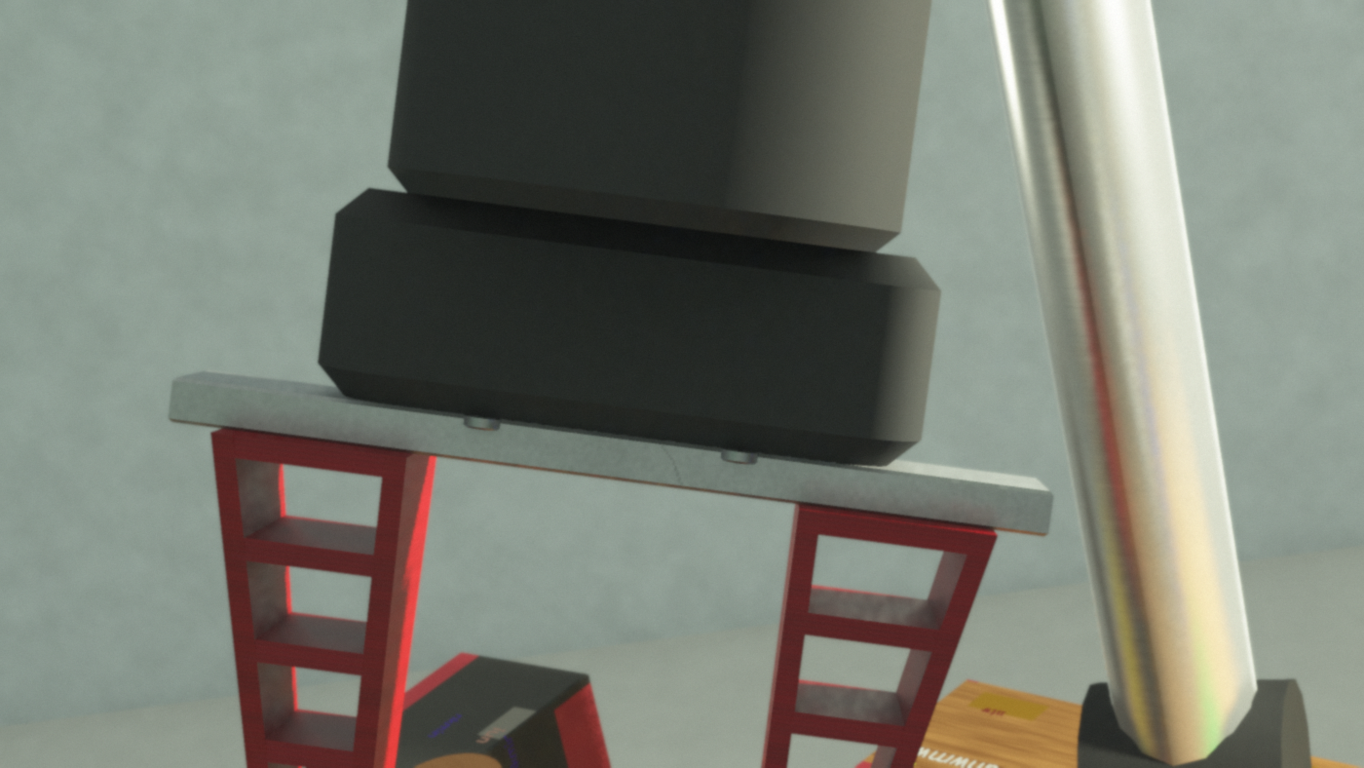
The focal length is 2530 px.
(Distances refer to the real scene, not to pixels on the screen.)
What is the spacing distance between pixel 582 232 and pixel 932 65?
265.3cm

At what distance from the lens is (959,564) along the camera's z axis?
1.083 feet

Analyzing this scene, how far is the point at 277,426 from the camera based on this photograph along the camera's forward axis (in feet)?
1.093

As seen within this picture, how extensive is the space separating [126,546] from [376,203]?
3.054m

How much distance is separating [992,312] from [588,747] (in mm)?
2132

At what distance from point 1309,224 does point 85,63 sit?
4.825ft

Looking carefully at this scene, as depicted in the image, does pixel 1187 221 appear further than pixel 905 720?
Yes

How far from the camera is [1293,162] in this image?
293.4 centimetres

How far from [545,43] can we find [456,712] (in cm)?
67.0

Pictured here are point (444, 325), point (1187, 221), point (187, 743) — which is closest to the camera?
point (444, 325)

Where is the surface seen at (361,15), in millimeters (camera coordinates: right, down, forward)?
(-378, -436, 2997)

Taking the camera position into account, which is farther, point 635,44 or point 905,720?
point 905,720

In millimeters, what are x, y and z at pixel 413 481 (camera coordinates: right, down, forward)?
(-36, 13, 337)

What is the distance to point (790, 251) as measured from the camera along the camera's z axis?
0.329m

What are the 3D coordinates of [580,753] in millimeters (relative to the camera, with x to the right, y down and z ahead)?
(-39, 140, 960)

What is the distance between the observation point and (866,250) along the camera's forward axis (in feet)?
1.079

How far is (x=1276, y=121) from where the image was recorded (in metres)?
2.919

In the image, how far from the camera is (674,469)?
0.331 meters

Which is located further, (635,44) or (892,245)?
(892,245)

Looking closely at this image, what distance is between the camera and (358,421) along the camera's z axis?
333 mm

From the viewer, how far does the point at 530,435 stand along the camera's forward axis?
332mm

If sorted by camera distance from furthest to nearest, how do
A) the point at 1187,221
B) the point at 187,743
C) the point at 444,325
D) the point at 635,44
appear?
the point at 187,743, the point at 1187,221, the point at 444,325, the point at 635,44

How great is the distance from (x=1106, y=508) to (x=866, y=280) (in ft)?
1.413
